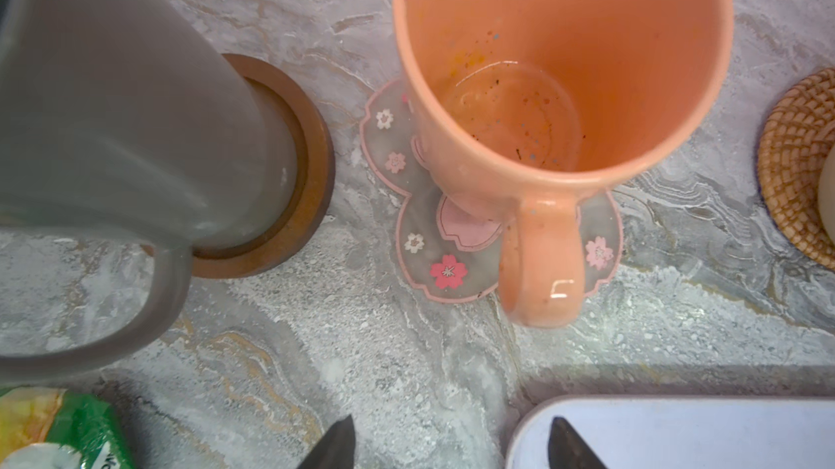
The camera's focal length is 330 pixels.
| required gripper move to reach the brown disc at column 817, row 109 | 198 mm right; 68 mm up; 130 mm forward. |
